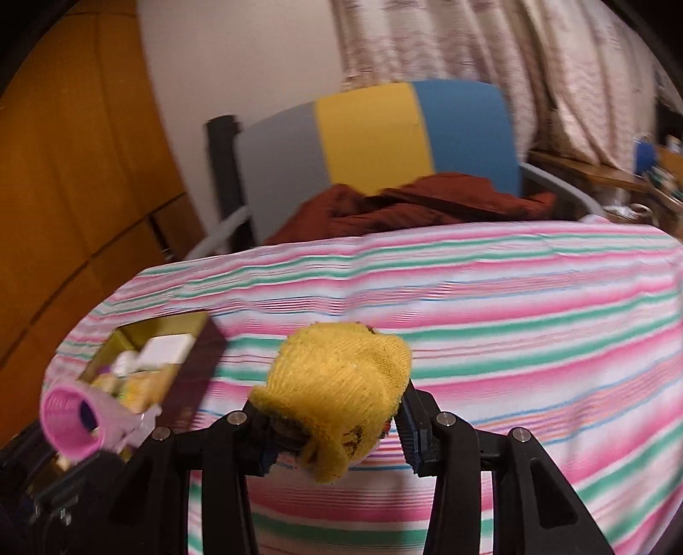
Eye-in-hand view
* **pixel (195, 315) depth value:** 11.5 inches
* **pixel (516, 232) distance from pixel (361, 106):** 29.3 inches
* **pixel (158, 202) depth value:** 39.7 inches
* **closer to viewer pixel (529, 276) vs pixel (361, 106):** pixel (529, 276)
